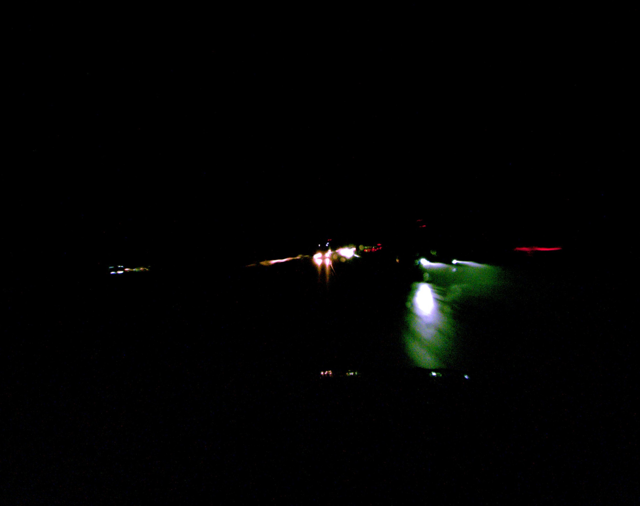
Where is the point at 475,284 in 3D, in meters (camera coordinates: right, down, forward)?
(7.40, 1.38, 10.77)

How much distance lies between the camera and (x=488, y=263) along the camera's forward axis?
43.6 feet

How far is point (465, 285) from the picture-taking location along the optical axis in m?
10.3

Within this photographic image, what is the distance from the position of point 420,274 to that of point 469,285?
458 centimetres

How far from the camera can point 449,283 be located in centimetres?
1089

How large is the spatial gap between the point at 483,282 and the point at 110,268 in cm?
3401

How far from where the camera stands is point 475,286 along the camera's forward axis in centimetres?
1006

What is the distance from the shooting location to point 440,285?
10.8 m

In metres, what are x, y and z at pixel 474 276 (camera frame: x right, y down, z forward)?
(9.77, 1.32, 14.29)

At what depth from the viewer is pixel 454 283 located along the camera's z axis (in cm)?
1099

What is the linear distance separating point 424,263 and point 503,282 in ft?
14.2

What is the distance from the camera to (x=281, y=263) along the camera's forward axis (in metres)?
34.9

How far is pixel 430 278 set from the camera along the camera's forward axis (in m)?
13.1

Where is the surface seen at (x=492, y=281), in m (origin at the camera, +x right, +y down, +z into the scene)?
(8.67, 1.32, 11.34)

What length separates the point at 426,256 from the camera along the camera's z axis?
50.9 feet
